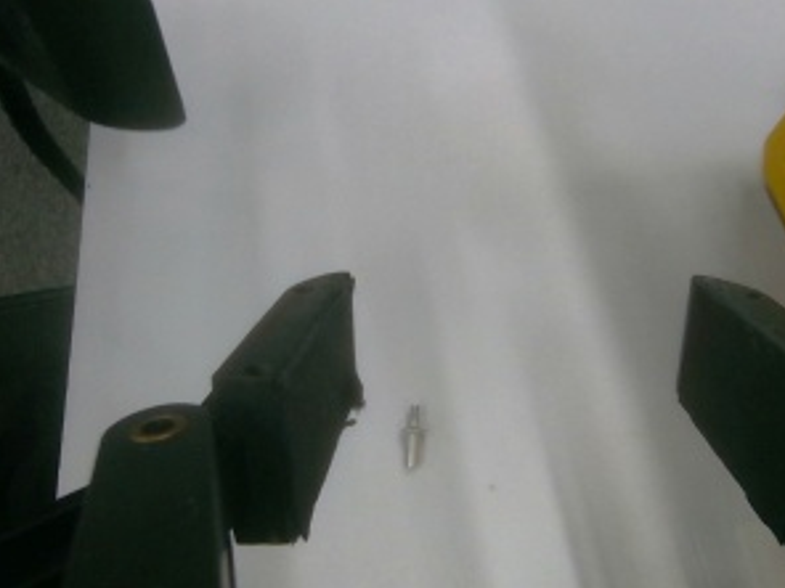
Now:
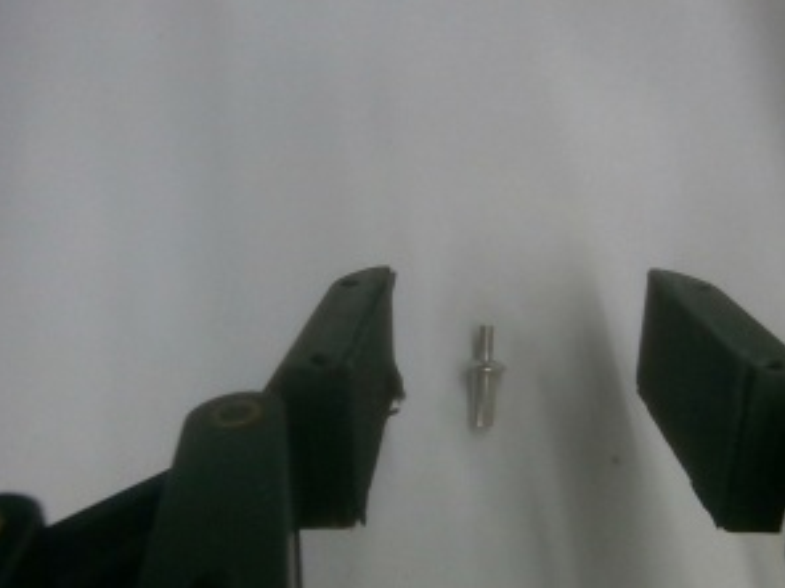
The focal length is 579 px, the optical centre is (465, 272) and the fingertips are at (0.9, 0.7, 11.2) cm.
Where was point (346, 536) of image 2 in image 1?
[285, 552]
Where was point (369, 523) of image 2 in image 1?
[312, 538]
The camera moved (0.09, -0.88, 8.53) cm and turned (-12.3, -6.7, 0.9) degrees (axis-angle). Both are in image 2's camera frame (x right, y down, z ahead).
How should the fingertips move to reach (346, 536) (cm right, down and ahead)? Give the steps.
In image 1: (285, 552)
Lens distortion: small
Corrected for the turn = (285, 552) rotated by (12.3, 6.7, -0.9) degrees = (370, 408)
Shift in y = 408 - 536 = -128 px
Pixels from centre = 408 - 272 = 136 px
Depth = (focal length · move down - pixels from centre · move ahead) / shift = (579 · (-0.88) - 136 · 8.53) / (-128) = (-509.52 - 1160.08) / (-128) = -1669.6 / (-128) = 13.0 cm
Right of the camera = (x - centre x) · depth / focal length = (346 - 465) · 13.0 / 579 = -2.7 cm
Down from the camera = (y - centre y) · depth / focal length = (536 - 272) · 13.0 / 579 = 5.9 cm
Offset = (right, down, depth) - fingertips = (-2.7, 5.9, 13.0) - (0.9, 0.7, 11.2) = (-3.6, 5.2, 1.8) cm
Would closing now pinch that exact spot? no
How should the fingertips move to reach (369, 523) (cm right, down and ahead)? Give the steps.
In image 1: (312, 538)
Lens distortion: small
Corrected for the turn = (312, 538) rotated by (12.3, 6.7, -0.9) degrees = (394, 396)
Shift in y = 396 - 523 = -127 px
Pixels from centre = 396 - 272 = 124 px
Depth = (focal length · move down - pixels from centre · move ahead) / shift = (579 · (-0.88) - 124 · 8.53) / (-127) = (-509.52 - 1057.72) / (-127) = -1567.24 / (-127) = 12.3 cm
Right of the camera = (x - centre x) · depth / focal length = (369 - 465) · 12.3 / 579 = -2.0 cm
Down from the camera = (y - centre y) · depth / focal length = (523 - 272) · 12.3 / 579 = 5.3 cm
Offset = (right, down, depth) - fingertips = (-2.0, 5.3, 12.3) - (0.9, 0.7, 11.2) = (-2.9, 4.6, 1.1) cm
Would closing now pinch that exact spot? no
